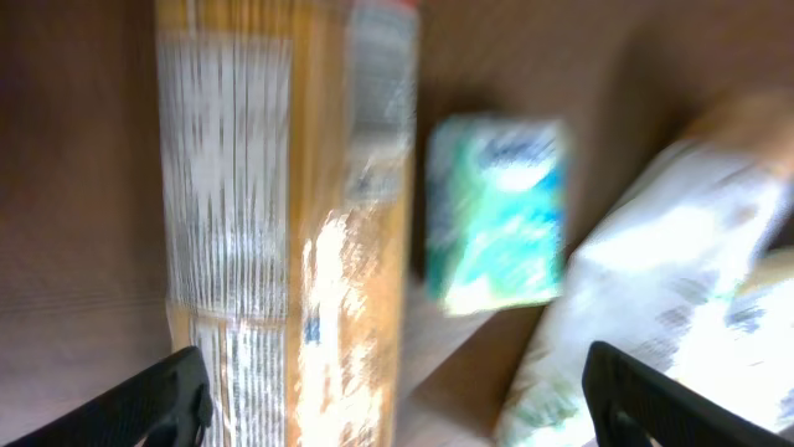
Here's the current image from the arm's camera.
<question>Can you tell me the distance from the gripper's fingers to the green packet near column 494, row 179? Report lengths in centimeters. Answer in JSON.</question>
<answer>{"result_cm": 7.0}</answer>
